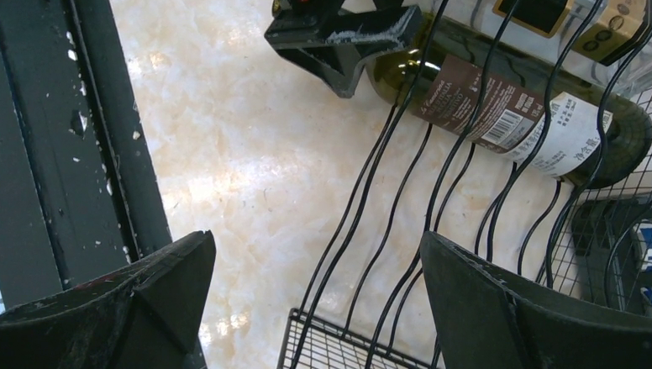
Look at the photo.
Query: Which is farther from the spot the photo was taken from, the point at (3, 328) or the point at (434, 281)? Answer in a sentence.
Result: The point at (434, 281), it's more distant.
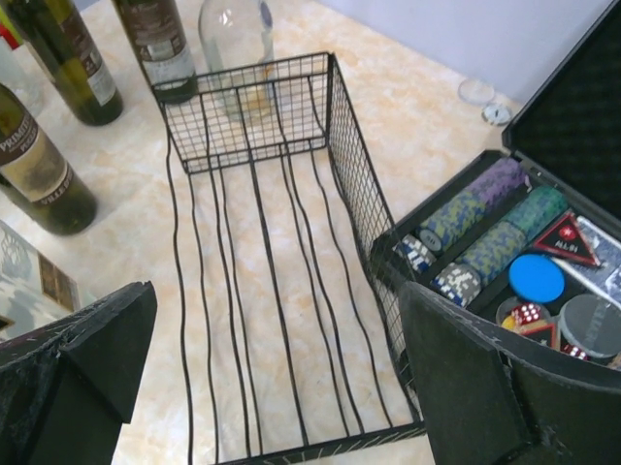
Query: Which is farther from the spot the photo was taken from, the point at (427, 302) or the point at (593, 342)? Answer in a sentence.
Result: The point at (593, 342), it's more distant.
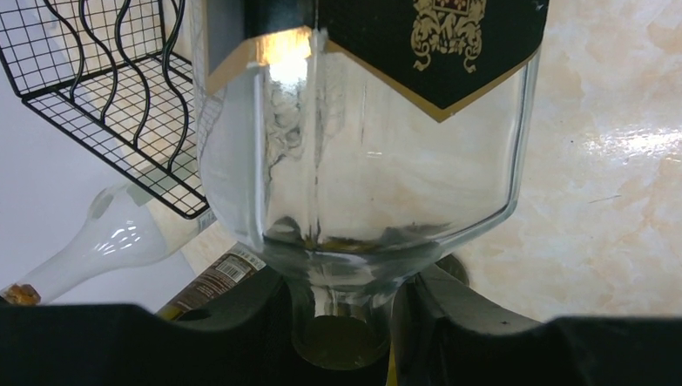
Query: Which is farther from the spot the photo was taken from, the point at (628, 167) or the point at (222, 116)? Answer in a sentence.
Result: The point at (628, 167), it's more distant.
